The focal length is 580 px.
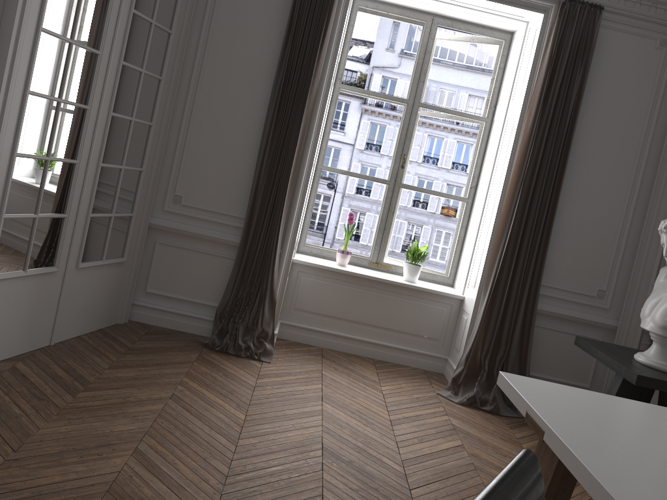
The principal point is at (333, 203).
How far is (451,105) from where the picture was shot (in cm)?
795

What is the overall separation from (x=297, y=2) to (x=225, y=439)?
3023 mm

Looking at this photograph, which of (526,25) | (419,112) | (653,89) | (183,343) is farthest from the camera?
(419,112)

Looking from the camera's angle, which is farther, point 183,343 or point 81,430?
point 183,343

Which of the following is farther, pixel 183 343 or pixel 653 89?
pixel 653 89

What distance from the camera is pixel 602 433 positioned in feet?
6.68

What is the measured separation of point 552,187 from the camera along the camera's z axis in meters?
4.42

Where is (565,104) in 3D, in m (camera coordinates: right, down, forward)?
(1.76, -0.75, 4.37)

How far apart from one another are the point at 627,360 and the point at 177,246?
318cm

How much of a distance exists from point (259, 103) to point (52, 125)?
160cm

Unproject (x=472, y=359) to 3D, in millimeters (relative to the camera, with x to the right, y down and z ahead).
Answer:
(1066, 1195, 4414)

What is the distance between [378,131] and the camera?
7991 millimetres

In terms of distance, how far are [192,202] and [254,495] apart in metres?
2.44

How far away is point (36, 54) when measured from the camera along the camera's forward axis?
2.99 meters

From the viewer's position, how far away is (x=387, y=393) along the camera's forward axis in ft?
13.5

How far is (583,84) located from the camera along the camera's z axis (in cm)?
434

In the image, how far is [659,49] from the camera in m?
4.46

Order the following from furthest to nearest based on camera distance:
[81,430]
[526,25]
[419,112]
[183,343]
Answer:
[419,112], [526,25], [183,343], [81,430]

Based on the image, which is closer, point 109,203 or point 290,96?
point 109,203

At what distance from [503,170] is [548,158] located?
373 millimetres

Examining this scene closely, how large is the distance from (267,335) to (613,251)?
2775 millimetres

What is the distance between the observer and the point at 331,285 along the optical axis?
485cm

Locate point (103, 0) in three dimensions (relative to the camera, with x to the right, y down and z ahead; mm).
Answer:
(-1350, -1187, 3375)
